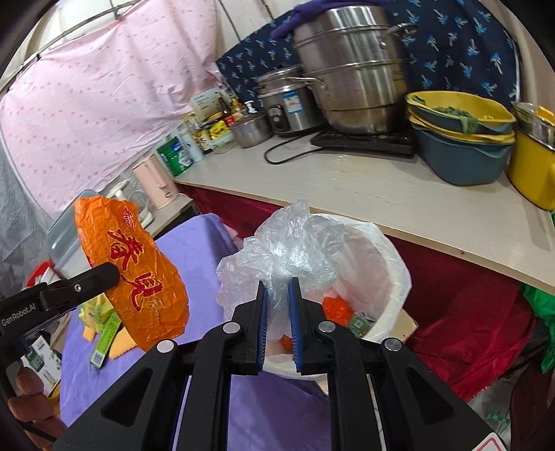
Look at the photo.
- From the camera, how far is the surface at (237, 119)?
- 1023 millimetres
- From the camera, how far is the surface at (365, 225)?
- 304 millimetres
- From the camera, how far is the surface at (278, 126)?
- 708 millimetres
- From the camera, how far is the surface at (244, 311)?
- 90 millimetres
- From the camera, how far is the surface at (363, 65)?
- 305 millimetres
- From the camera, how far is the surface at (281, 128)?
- 709 millimetres
